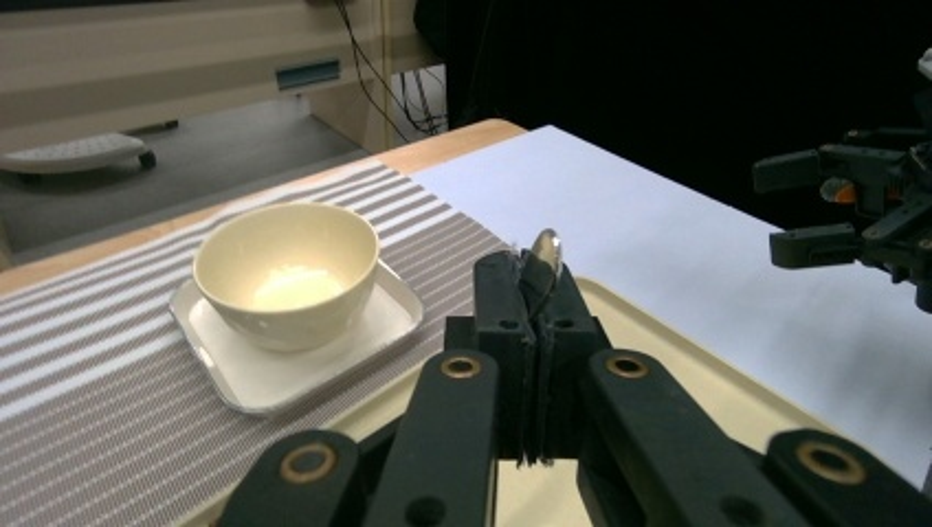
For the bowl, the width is 5 inches.
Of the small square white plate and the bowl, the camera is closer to the small square white plate.
